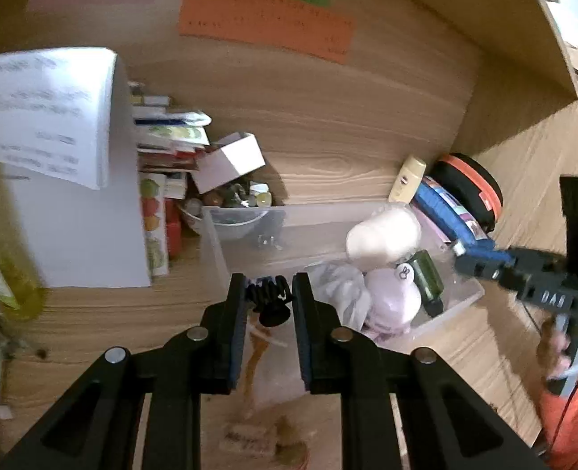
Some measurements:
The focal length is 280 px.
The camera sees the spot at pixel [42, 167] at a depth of 10.0 cm.
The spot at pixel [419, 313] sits 28.3 cm from the camera.
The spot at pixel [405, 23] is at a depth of 27.2 cm.
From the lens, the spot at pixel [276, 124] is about 32.0 cm away.
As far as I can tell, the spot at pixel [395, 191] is 45.3 cm from the camera.
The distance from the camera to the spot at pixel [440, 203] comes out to 40.7 cm.
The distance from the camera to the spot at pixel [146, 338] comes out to 19.9 cm.
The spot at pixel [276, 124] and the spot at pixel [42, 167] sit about 27.1 cm from each other.
